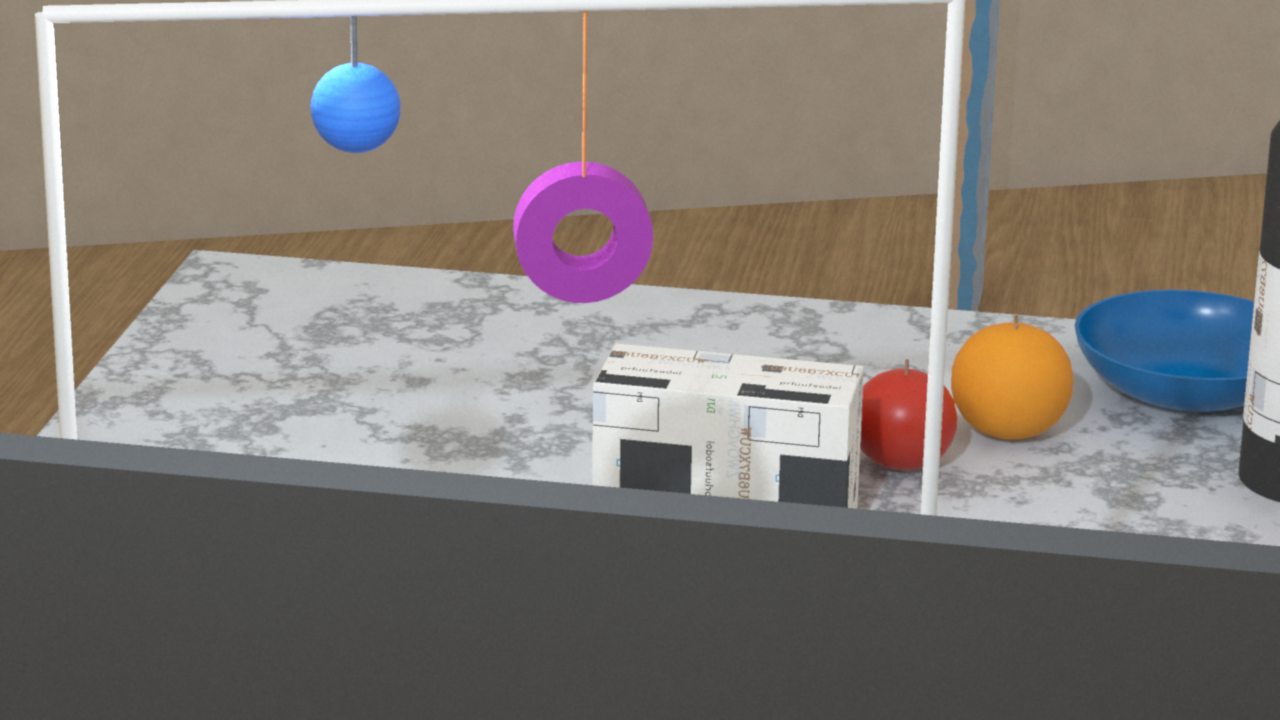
(1) How far back from the lens is the ball seen at (355,108)?
Options: 5.0 feet | 10.4 feet | 2.4 feet | 1.2 feet
Solution: 5.0 feet
(2) What's the distance from my viewpoint to the bowl seen at (1171,347)?
Options: 36.2 feet | 7.5 feet | 3.4 feet | 16.5 feet
Solution: 7.5 feet
(3) Guess how far the box seen at (728,425) is from the lens.
Options: 1.8 feet | 3.4 feet | 1.0 feet | 6.5 feet
Solution: 6.5 feet
(4) Distance from camera: which is greater, the point at (663,334) or the point at (65,330)?
Options: the point at (65,330) | the point at (663,334)
Solution: the point at (663,334)
